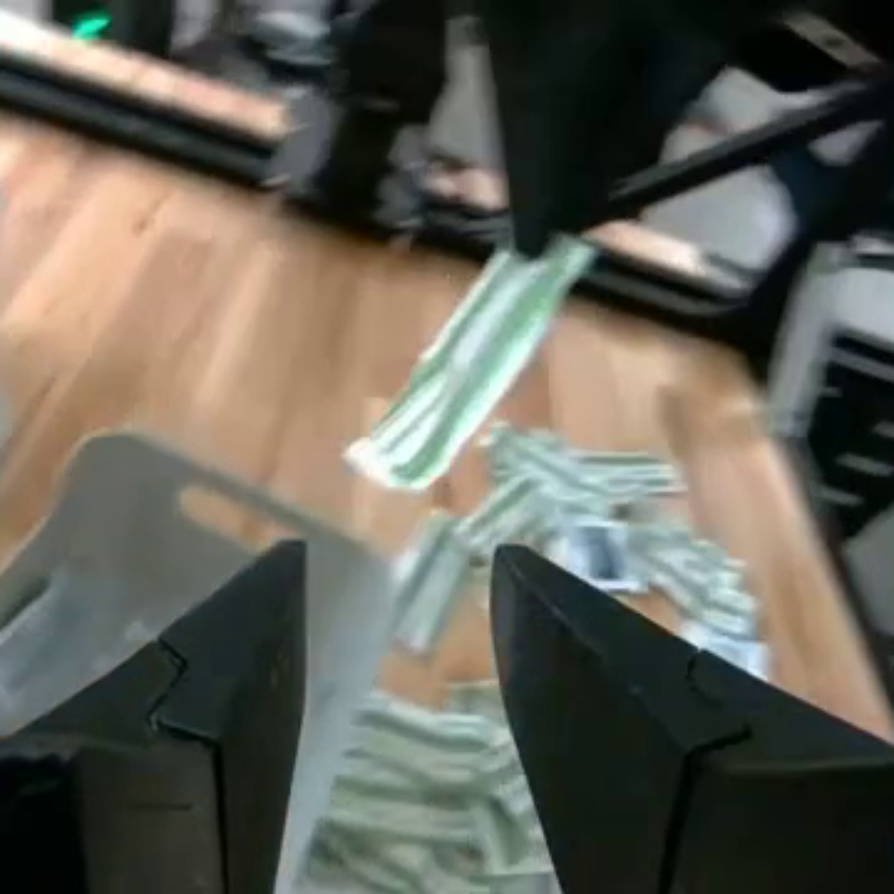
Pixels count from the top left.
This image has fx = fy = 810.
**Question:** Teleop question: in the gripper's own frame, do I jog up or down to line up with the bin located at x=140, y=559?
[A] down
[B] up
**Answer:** [A]

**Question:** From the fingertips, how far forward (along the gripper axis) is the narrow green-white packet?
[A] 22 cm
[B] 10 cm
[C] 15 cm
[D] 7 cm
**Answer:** [D]

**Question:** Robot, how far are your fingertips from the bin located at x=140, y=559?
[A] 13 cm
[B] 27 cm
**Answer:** [B]

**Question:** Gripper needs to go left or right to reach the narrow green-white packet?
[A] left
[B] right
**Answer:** [B]

